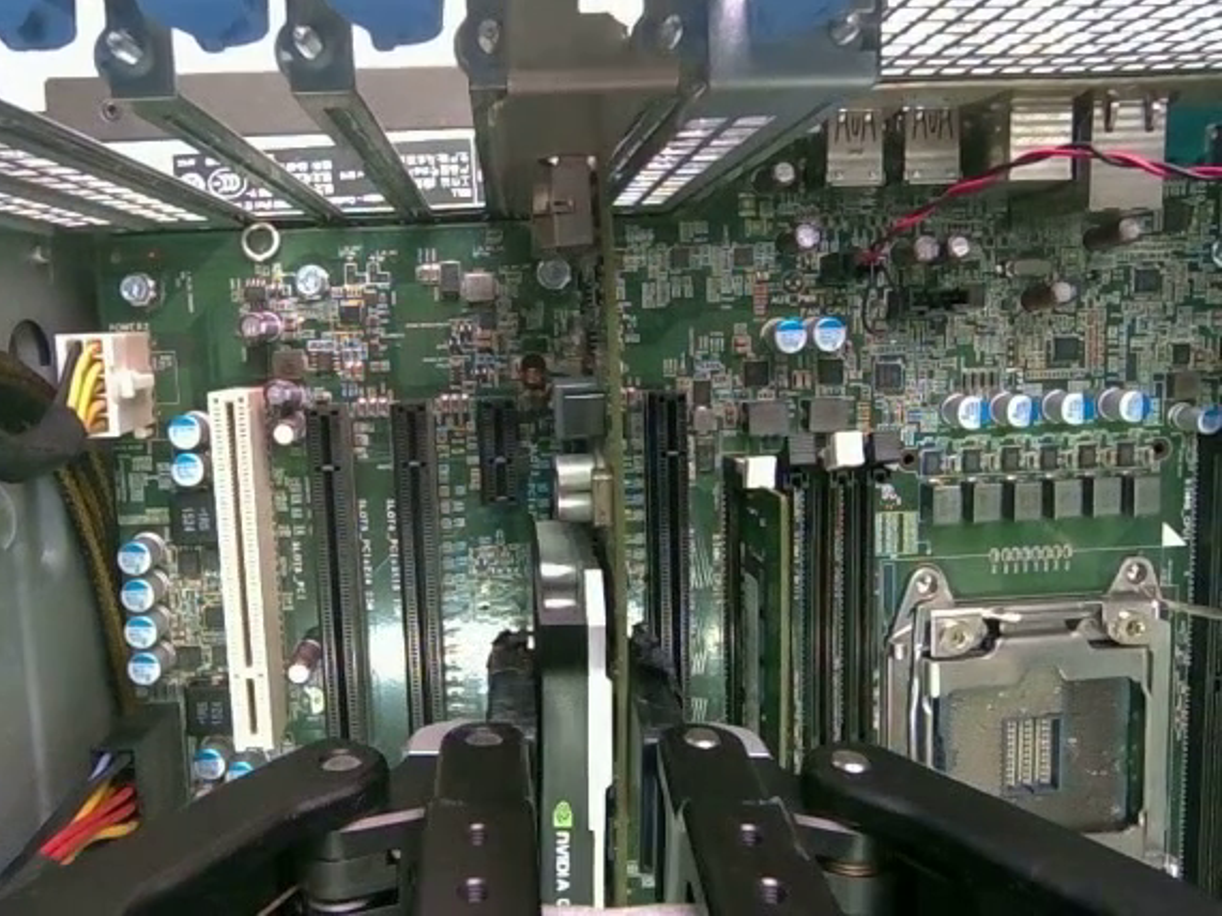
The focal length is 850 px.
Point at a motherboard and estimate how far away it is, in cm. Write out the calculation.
Position in the image: (902, 529)
Opposite edges: (121, 520), (1196, 526)
Span in the image = sqrt((1196 - 121)^2 + (526 - 520)^2) = 1075 px
True span ≈ 27.4 cm
Distance = focal length * true span / span in the image = 850 * 27.4 / 1075 = 21.7 cm
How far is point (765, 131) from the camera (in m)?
0.120
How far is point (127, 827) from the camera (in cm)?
18.6
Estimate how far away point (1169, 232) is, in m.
0.210
